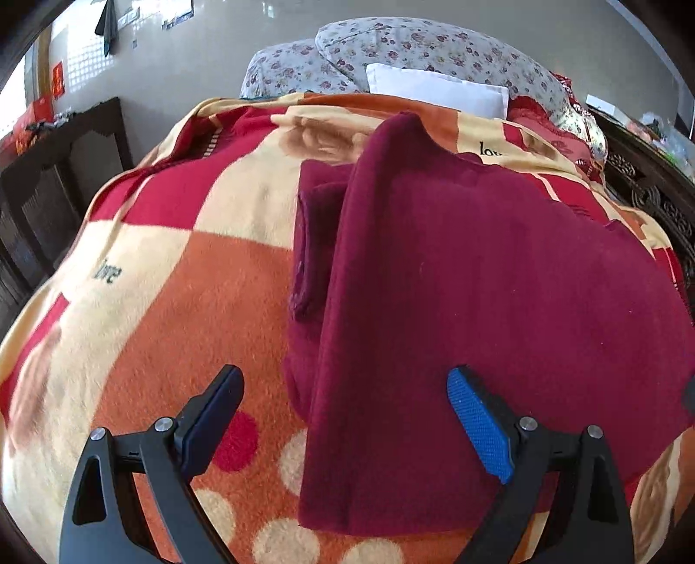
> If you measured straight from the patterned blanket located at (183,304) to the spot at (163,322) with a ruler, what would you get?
1.8 cm
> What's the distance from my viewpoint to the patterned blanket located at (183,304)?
14.5 cm
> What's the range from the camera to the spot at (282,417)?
12.1 cm
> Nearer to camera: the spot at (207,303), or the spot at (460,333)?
The spot at (460,333)
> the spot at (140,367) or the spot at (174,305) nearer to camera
The spot at (140,367)
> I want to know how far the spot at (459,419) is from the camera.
9.7 cm
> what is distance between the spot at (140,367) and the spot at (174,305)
4.6 cm
